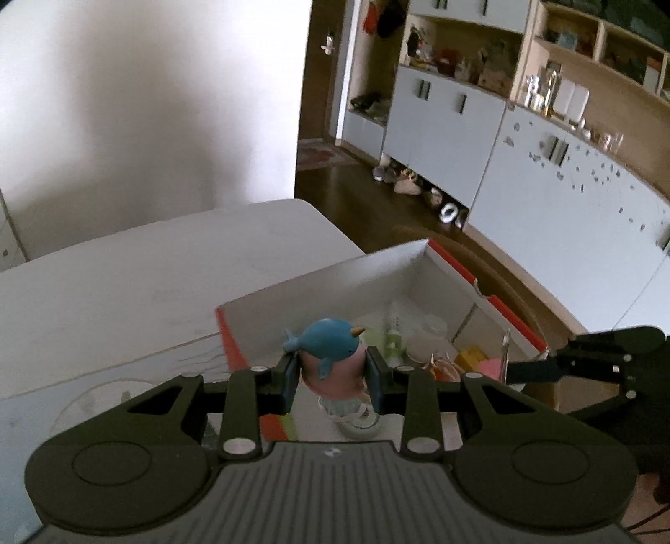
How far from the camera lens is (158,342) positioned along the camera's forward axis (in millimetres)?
348

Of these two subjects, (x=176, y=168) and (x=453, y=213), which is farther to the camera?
(x=453, y=213)

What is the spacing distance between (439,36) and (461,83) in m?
0.71

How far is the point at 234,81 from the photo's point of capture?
36.97 inches

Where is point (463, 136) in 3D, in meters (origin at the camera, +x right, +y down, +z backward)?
(0.885, -0.935, -1.810)

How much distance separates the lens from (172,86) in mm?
831

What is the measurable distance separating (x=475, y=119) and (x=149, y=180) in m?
1.88

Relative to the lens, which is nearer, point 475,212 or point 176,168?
point 176,168

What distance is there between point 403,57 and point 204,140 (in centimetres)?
190.2

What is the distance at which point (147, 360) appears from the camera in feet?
1.07

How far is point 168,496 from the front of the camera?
0.130 ft

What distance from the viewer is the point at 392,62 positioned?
2328mm

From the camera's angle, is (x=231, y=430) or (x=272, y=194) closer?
(x=231, y=430)

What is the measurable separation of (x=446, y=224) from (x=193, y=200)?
1668 millimetres

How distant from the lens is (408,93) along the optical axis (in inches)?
81.27

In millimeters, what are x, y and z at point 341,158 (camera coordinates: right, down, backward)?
(94, -1091, -2764)

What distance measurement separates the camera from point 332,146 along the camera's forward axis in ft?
9.72

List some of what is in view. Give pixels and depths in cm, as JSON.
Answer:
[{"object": "small figurine", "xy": [331, 356], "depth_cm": 11.8}, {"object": "white table", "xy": [168, 268], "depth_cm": 44.2}, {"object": "red-rimmed white box", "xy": [335, 285], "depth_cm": 35.5}]
